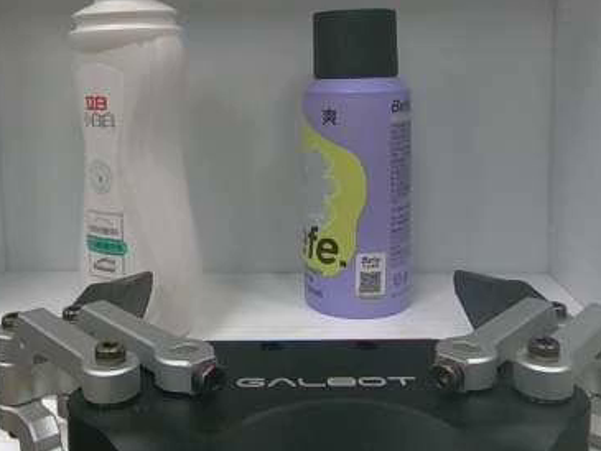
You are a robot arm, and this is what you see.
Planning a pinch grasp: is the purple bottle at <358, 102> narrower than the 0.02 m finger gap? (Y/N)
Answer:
N
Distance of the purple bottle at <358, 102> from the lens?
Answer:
roughly 25 cm
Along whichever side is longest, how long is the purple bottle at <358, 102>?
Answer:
roughly 12 cm
